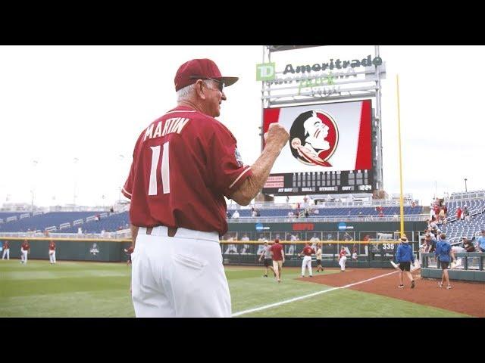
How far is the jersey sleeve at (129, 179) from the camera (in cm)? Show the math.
Edges: (131, 162), (127, 199)
True span ~ 18.6 cm
Span in the image = sqrt((131 - 127)**2 + (199 - 162)**2) = 37 px
Focal length ~ 450 px
Distance from the camera = focal length * true span / span in the image = 450 * 18.6 / 37 = 226.2 cm
